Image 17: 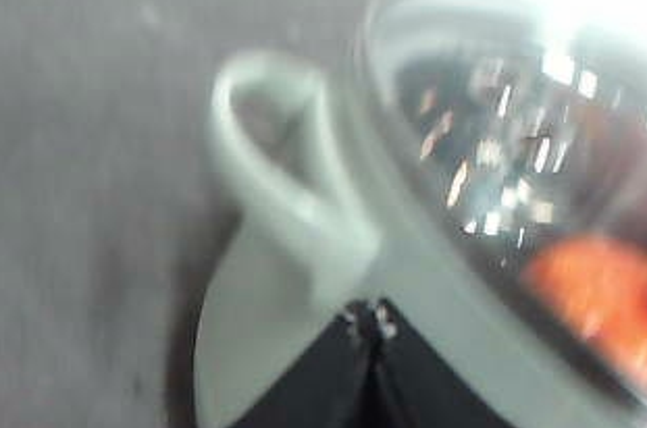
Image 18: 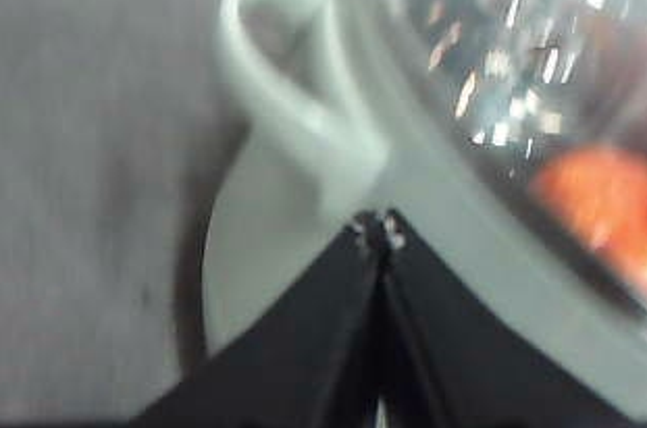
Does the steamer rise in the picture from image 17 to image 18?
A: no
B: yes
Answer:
B
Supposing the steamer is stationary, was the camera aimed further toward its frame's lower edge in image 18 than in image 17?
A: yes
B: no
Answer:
A
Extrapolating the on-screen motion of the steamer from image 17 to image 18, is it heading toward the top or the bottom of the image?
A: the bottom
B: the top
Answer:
B
